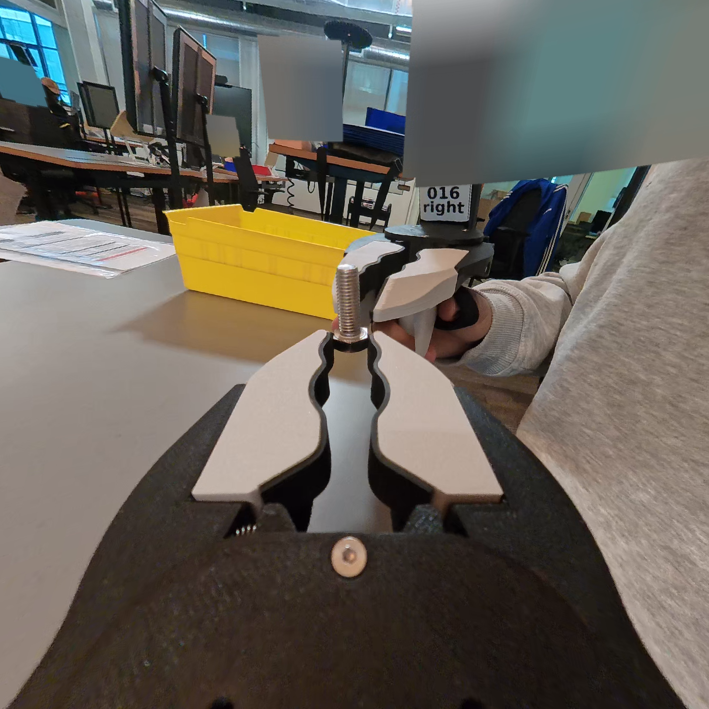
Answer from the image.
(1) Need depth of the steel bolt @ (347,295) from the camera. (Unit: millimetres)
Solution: 121
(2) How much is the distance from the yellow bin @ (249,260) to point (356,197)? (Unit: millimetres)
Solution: 2432
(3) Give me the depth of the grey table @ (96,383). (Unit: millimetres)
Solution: 246
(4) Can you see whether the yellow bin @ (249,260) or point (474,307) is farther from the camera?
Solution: yellow bin @ (249,260)
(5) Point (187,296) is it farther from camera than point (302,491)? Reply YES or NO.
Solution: YES
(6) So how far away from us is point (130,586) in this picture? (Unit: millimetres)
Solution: 50
